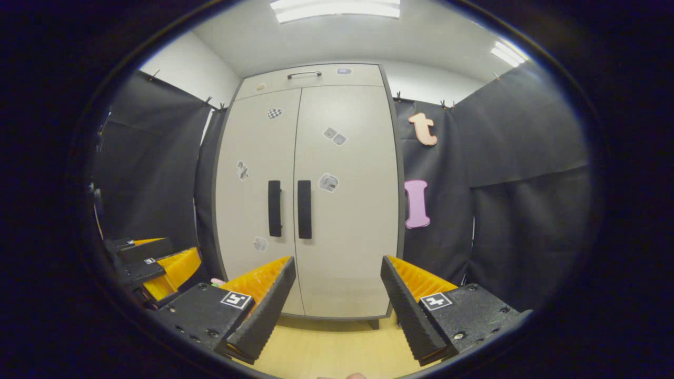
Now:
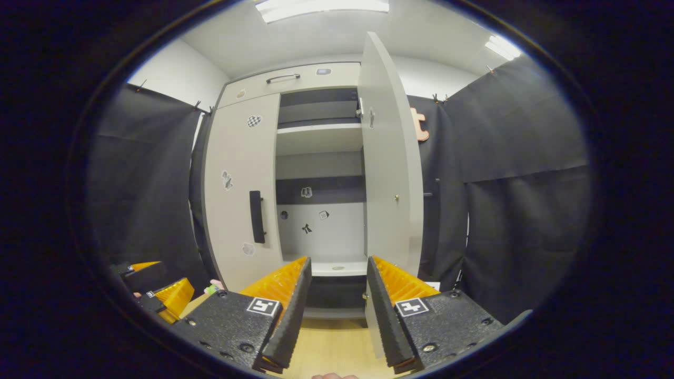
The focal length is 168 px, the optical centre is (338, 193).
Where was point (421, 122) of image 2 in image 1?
[430, 127]
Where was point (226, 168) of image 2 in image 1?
[242, 158]
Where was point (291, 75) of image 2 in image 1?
[312, 72]
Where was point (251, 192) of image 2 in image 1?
[271, 182]
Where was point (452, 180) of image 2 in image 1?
[458, 184]
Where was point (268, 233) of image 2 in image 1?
[284, 227]
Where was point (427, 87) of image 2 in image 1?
[436, 94]
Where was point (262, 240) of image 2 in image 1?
[278, 233]
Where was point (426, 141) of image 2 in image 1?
[435, 146]
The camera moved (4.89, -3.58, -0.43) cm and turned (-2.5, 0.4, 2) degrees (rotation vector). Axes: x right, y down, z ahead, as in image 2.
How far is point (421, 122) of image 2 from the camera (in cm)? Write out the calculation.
Match in image 1: (430, 127)
Lens distortion: too large to triangulate
Depth by eye ~ 94.2 cm
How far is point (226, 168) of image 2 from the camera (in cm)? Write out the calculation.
Match in image 1: (242, 158)
Lens distortion: too large to triangulate
Depth by eye ~ 40.5 cm
